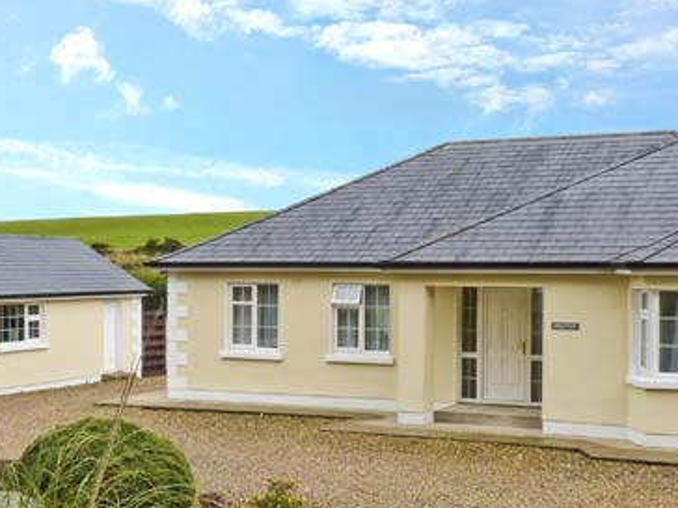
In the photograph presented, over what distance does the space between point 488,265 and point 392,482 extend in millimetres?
4603

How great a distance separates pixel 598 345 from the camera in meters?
15.4

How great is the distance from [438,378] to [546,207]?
11.6 ft

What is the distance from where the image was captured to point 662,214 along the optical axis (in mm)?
16239

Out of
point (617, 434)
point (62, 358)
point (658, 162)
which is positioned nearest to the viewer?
point (617, 434)

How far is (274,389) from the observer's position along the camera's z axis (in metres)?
18.7

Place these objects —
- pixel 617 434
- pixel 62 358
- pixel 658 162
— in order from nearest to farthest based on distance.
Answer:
pixel 617 434
pixel 658 162
pixel 62 358

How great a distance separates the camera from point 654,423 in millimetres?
14621

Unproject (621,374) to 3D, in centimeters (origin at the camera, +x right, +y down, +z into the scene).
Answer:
(428, 184, 1531)

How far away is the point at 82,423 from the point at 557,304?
8.92 m

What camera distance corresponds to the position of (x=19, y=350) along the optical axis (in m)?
22.3

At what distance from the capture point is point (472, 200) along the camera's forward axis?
63.1 ft

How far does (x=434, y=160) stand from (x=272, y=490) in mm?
13782

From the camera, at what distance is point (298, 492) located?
37.9ft

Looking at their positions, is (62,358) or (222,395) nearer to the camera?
(222,395)

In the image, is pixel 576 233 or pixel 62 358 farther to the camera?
pixel 62 358

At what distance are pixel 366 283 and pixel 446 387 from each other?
2.34 meters

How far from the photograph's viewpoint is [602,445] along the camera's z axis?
14721mm

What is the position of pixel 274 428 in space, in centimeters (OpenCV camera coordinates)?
(-108, 293, 1668)

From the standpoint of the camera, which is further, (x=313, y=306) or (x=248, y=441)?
(x=313, y=306)

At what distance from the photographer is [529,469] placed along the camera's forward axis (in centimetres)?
1333

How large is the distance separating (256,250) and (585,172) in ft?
21.2

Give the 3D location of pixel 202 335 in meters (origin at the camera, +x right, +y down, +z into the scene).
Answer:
(-2.65, 1.59, 19.29)
